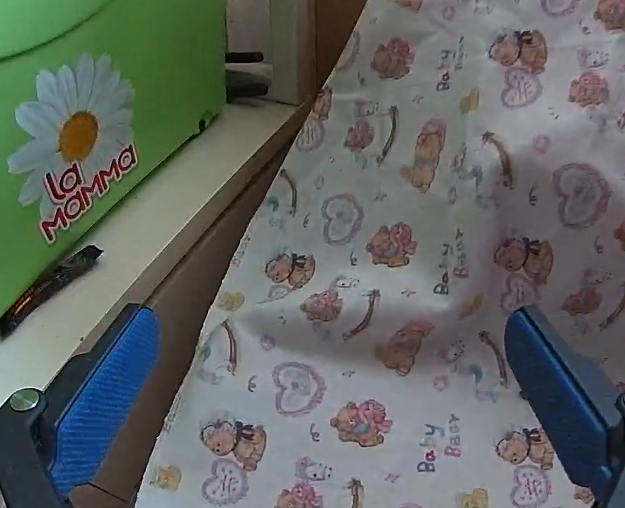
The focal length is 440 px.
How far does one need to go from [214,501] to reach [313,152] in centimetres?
24.4

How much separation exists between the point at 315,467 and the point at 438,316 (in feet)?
0.358

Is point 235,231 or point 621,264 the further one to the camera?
point 235,231

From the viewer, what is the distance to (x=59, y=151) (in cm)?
23.9

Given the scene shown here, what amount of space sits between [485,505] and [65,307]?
28.6cm

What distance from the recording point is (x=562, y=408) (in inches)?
2.96

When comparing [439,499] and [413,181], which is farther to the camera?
[413,181]

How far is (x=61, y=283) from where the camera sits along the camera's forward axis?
272 millimetres

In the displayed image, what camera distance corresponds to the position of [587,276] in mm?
212

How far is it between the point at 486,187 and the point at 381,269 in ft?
0.272

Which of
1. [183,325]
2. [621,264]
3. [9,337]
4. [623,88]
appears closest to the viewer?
[623,88]

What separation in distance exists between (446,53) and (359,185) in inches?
4.26

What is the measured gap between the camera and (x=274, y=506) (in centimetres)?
20.3

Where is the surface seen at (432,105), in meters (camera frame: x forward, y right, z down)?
(0.263, 0.078, -0.095)

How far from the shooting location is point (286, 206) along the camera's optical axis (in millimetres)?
321

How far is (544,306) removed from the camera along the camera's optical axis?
234mm

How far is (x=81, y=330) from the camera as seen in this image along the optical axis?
25.5cm

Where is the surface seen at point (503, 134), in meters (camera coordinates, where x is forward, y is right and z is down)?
(0.213, 0.104, -0.063)

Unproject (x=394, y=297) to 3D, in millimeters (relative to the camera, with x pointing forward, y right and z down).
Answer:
(247, 47, 26)

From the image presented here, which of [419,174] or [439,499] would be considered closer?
[439,499]

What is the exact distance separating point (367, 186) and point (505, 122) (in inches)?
4.13

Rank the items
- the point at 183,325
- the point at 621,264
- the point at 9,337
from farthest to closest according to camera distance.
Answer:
the point at 183,325
the point at 9,337
the point at 621,264

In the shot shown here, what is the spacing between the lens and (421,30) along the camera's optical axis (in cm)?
26.3
